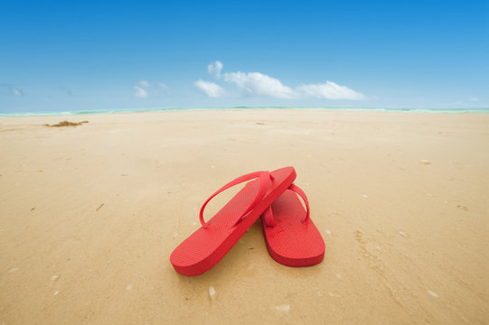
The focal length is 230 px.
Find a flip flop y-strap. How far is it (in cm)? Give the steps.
Pixel: (237, 181)
Endpoints: (199, 217), (272, 176)
Span in the image = sqrt((272 - 199)^2 + (217 - 176)^2) = 84 px
Physical span ≈ 12.8 cm
Distance from the camera = focal length * physical span / span in the image = 230 * 12.8 / 84 = 35.0 cm
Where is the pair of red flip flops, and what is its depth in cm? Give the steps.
Pixel: (244, 212)
Endpoints: (173, 250), (307, 208)
Span in the image = sqrt((307 - 173)^2 + (250 - 208)^2) = 140 px
Physical span ≈ 20.7 cm
Distance from the camera = focal length * physical span / span in the image = 230 * 20.7 / 140 = 34.0 cm
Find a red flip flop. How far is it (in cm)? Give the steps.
Pixel: (230, 220)
Endpoints: (176, 271), (292, 167)
Span in the image = sqrt((292 - 176)^2 + (271 - 167)^2) = 156 px
Physical span ≈ 22.3 cm
Distance from the camera = focal length * physical span / span in the image = 230 * 22.3 / 156 = 32.9 cm
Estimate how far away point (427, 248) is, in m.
0.324
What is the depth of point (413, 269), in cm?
29.3
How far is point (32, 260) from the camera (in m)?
0.318
